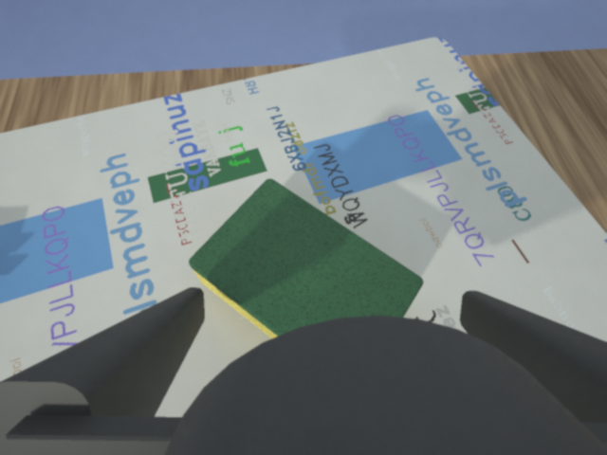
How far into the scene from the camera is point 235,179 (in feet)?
0.70

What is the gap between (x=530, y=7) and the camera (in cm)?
140.8

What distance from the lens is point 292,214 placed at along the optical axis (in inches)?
6.75

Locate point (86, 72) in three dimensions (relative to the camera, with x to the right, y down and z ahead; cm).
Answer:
(-69.6, -49.8, 111.7)

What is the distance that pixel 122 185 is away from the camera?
0.21 m

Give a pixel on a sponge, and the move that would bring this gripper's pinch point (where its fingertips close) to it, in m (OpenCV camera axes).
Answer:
[299, 265], offset (-0.014, -0.016, 0.012)

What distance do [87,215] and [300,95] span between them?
157 millimetres

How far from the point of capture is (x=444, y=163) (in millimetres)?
227

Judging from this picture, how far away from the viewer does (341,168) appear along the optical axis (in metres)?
0.22

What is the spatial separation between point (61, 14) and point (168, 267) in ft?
5.01

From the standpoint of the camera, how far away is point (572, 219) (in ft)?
0.70

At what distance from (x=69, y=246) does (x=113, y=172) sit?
0.05 metres

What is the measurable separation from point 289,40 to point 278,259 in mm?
1277

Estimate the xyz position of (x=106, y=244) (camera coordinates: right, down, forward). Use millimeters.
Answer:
(-108, 9, 190)

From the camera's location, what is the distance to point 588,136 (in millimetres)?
246

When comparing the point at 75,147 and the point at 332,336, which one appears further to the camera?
the point at 75,147

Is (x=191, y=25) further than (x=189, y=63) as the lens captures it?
Yes

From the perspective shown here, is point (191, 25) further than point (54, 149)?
Yes
